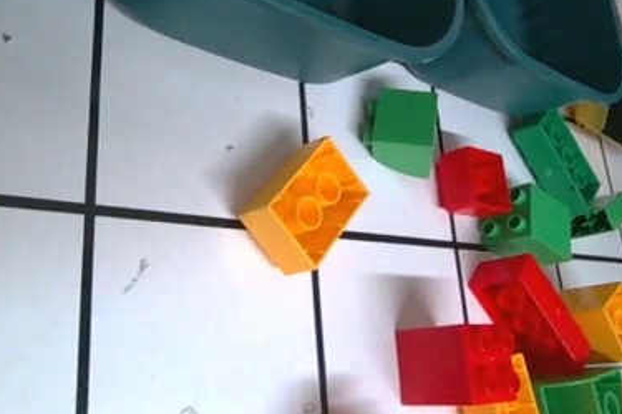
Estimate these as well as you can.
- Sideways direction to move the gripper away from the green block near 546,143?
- left
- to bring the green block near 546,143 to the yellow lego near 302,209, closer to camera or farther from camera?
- closer
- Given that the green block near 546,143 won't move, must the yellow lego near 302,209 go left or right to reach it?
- right
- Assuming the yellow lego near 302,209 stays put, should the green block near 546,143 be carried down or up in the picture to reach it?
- down
